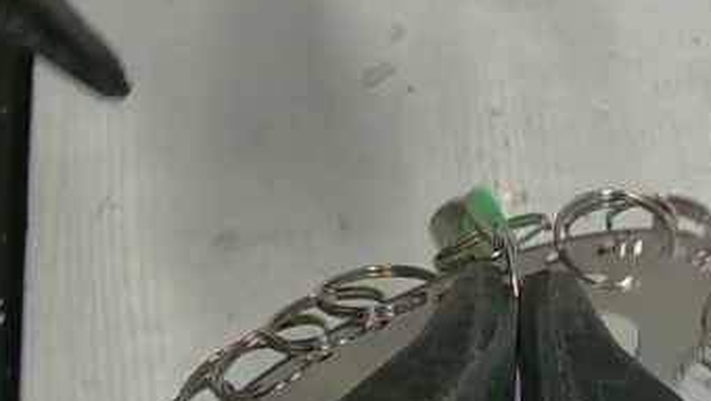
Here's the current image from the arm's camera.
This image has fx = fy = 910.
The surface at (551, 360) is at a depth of 10.0 centimetres.
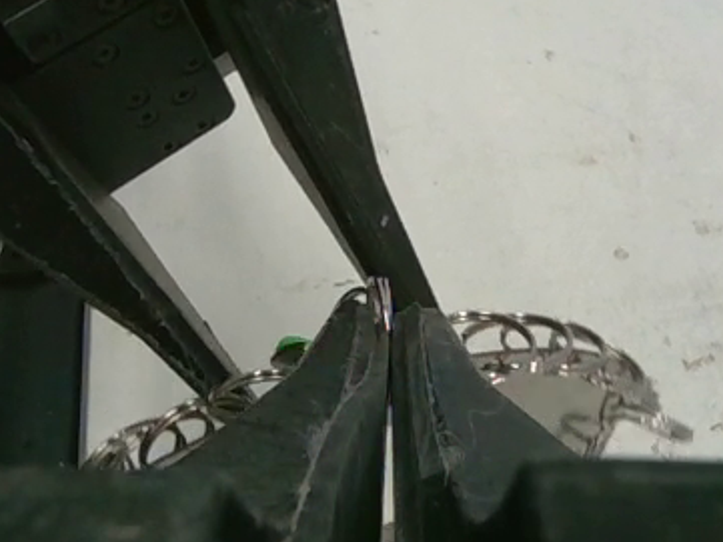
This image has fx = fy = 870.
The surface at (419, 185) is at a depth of 42.2 centimetres.
